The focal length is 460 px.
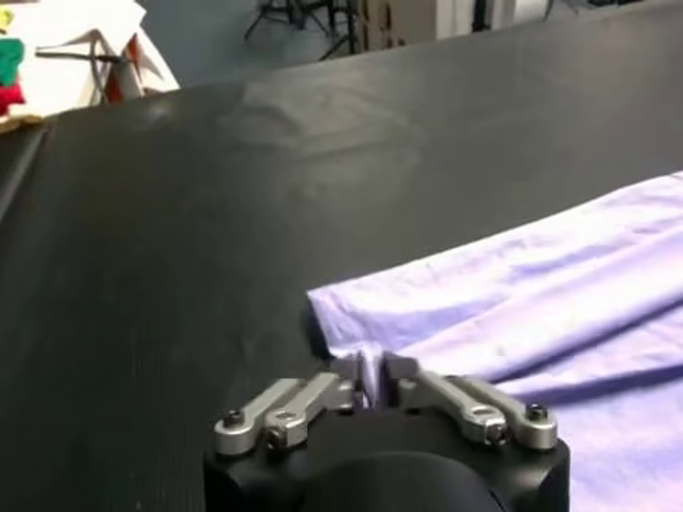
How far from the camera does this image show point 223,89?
0.519m

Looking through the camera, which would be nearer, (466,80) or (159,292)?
(159,292)

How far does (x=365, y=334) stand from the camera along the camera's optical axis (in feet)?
0.850

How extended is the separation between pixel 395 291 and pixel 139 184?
25.5 centimetres

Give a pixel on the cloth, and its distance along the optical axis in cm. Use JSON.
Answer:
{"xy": [604, 278], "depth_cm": 26.6}

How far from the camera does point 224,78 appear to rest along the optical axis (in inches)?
102.42

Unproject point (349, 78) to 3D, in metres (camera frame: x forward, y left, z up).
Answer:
(0.509, -0.010, 0.198)

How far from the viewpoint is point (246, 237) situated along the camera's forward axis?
0.333 metres

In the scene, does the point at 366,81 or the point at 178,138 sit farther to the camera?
the point at 366,81

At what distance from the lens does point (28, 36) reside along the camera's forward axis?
731mm

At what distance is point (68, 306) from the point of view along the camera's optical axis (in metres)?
0.299

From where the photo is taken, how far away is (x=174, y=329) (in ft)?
0.913

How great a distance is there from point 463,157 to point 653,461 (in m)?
0.249

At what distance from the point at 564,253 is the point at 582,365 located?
0.069 metres

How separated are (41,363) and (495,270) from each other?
0.275 m

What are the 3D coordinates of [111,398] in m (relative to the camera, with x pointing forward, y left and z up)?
(0.247, 0.123, -0.077)

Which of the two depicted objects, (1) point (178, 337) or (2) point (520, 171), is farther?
(2) point (520, 171)

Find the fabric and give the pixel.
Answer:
(373, 369)

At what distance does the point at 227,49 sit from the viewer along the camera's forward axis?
9.636 feet
